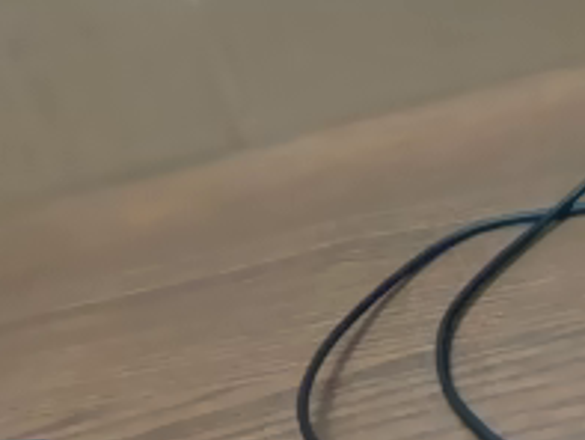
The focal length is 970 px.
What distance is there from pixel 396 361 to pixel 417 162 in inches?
6.89

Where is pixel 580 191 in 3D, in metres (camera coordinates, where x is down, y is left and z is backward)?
(-0.014, -0.140, -0.466)

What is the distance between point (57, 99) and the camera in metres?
0.662

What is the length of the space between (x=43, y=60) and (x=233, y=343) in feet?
0.943

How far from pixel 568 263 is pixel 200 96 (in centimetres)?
30.4

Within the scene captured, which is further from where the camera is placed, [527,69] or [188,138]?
[188,138]

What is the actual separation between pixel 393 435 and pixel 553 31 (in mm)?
324

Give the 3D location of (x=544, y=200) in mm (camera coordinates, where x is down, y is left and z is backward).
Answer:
(-10, -126, -479)

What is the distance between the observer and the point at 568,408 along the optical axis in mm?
356

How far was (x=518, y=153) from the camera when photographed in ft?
1.737

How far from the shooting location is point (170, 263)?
550mm

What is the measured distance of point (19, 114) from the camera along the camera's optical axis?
67.3 cm

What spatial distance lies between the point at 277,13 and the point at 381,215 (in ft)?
0.557

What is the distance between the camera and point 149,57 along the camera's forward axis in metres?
0.639

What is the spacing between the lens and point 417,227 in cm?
49.9

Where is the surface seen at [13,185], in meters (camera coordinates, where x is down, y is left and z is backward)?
(-0.026, 0.202, -0.700)

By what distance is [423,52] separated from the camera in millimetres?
613

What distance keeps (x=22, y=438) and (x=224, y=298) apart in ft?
0.387

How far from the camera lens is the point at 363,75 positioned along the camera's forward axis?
0.626m
